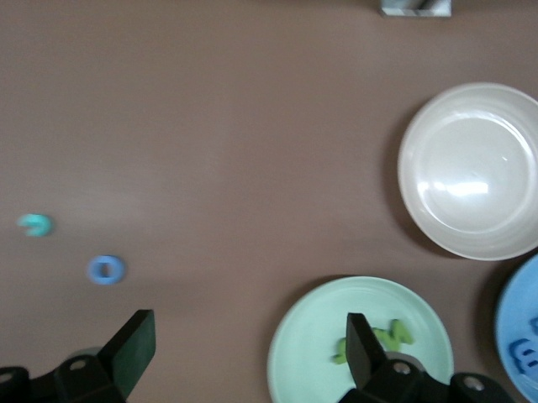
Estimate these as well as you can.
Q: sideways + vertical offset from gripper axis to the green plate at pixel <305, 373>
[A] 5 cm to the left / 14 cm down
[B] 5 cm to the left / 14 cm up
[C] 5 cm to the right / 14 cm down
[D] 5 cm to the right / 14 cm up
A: C
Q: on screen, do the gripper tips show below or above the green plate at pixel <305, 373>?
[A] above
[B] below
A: A
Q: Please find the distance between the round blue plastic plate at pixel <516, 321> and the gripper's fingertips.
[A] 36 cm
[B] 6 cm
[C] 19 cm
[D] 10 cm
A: A
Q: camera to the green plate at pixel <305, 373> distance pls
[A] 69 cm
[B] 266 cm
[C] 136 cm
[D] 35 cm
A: D
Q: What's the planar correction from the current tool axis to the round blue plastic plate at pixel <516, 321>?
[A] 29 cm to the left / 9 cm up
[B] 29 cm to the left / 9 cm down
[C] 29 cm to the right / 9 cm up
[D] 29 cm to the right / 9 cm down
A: D
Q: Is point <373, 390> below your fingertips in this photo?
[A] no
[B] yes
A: B
